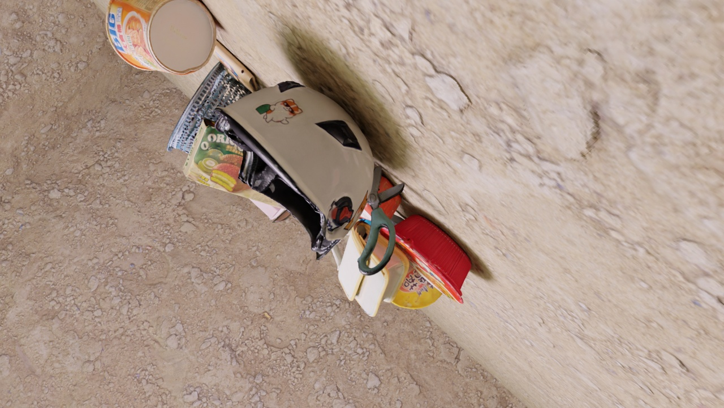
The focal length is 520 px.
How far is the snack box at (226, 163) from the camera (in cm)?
104.2
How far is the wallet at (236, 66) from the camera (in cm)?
101.5
